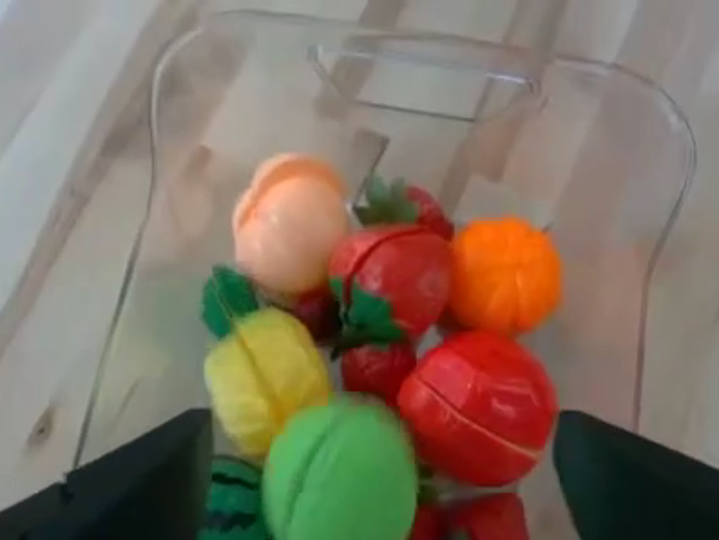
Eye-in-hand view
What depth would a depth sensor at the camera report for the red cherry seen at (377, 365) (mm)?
It's 226 mm away.
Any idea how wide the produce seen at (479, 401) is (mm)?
55 mm or so.
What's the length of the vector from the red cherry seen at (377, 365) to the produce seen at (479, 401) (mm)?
approx 41 mm
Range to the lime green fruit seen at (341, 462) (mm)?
185 mm, roughly.
